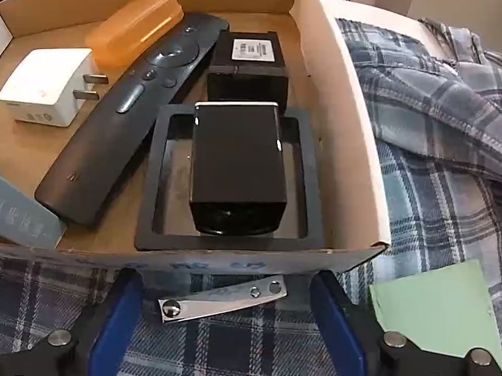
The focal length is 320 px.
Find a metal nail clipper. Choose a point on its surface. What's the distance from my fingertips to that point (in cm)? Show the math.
Where the fingertips would meet: at (226, 280), depth ≈ 12.9 cm
Metal nail clipper: at (223, 303), depth ≈ 12.0 cm
Ahead = object depth − fingertip depth = 12.0 − 12.9 = -0.9 cm
Right of the fingertips ≈ -0.1 cm
Down from the fingertips ≈ 0.7 cm
Distance = √(ahead² + right² + down²) = √((-0.9)² + (-0.1)² + 0.7²) = 1.1 cm
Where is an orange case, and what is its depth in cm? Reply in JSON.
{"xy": [134, 28], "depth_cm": 16.2}
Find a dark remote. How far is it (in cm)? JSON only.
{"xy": [136, 109], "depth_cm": 14.8}
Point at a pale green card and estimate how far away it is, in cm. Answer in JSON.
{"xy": [440, 308], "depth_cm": 11.3}
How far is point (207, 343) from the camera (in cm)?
11.4
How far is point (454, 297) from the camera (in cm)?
11.5
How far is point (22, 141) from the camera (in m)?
0.16
